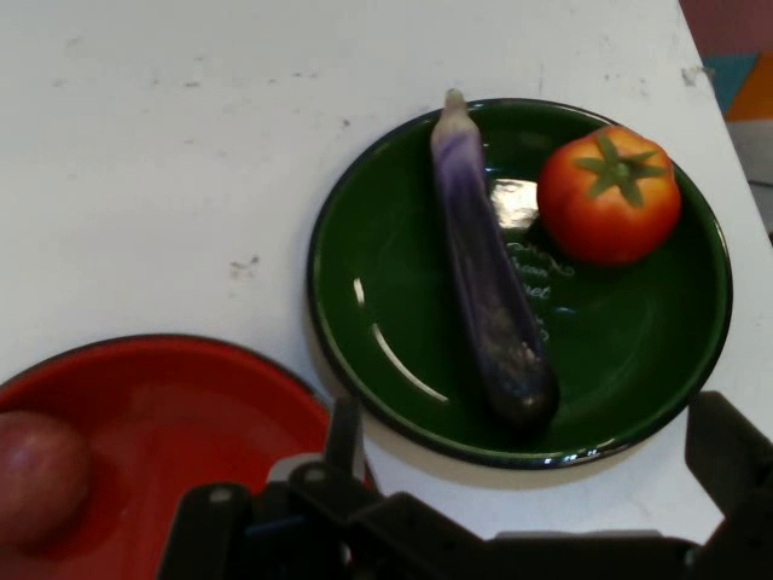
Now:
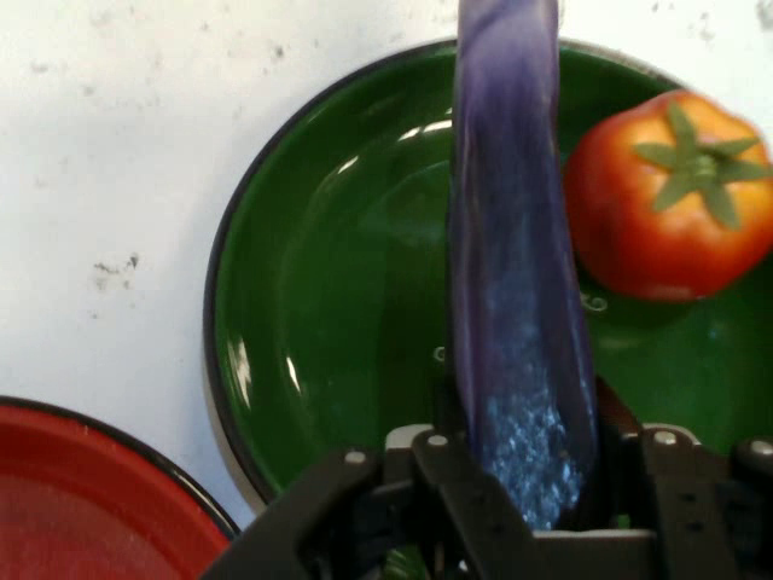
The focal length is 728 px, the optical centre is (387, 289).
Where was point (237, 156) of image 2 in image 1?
[320, 191]
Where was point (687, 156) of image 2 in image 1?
[611, 164]
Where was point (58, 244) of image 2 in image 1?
[207, 253]
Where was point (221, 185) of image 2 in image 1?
[311, 210]
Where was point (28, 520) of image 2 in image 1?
[200, 416]
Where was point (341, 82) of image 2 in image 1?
[388, 136]
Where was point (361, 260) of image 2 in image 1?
[406, 252]
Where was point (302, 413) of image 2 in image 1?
[371, 347]
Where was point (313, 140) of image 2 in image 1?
[371, 174]
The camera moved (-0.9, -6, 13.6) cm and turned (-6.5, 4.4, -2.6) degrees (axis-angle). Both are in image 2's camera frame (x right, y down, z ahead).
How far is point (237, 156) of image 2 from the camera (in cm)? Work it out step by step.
In image 1: (320, 191)
Lens distortion: small
With the camera's turn undone = (320, 191) rotated by (6.5, -4.4, 2.6) degrees = (268, 99)
Parallax in y = 99 - 156 = -57 px
Pixels from centre = 99 - 289 = -190 px
Depth = (focal length * move down - pixels from centre * move ahead) / parallax = (728 * (-6) - (-190) * 13.6) / (-57) = (-4368 - (-2584)) / (-57) = -1784 / (-57) = 31.3 cm
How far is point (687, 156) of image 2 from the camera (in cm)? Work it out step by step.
In image 1: (611, 164)
Lens distortion: small
With the camera's turn undone = (611, 164) rotated by (6.5, -4.4, 2.6) degrees = (563, 90)
Parallax in x = 563 - 687 = -124 px
Pixels from centre = 563 - 387 = 176 px
Depth = (focal length * move right - pixels from centre * move ahead) / parallax = (728 * (-0.9) - 176 * 13.6) / (-124) = (-655.2 - 2393.6) / (-124) = -3048.8 / (-124) = 24.6 cm
